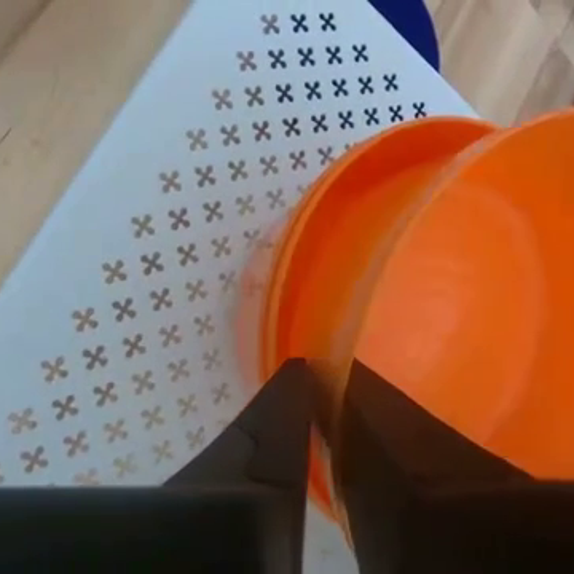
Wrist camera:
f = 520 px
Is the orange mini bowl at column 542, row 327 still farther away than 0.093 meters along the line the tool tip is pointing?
No.
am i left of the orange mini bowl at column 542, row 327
Yes.
